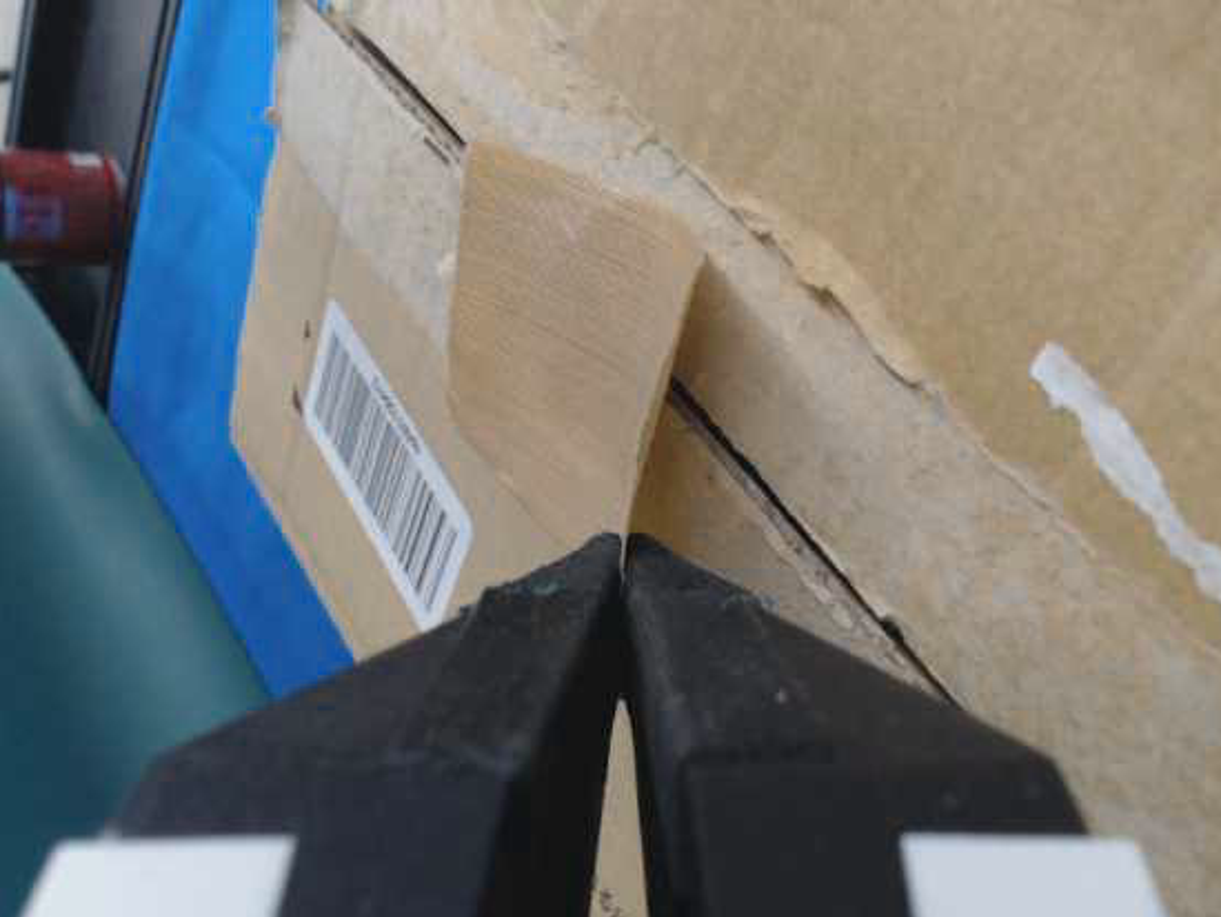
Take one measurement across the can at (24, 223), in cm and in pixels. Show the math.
Physical span ≈ 5.2 cm
Opposite edges: (23, 263), (26, 152)
Span in pixels = √((26 - 23)² + (263 - 152)²) = 111 px
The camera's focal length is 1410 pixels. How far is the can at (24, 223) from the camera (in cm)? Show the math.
Depth = focal length × physical span / span in pixels = 1410 × 5.2 / 111 = 66.1 cm
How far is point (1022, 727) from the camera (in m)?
0.140
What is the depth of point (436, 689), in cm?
9.1
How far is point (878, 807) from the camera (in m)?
0.072
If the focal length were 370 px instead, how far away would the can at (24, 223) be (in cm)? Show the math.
Depth = focal length × physical span / span in pixels = 370 × 5.2 / 111 = 17.3 cm
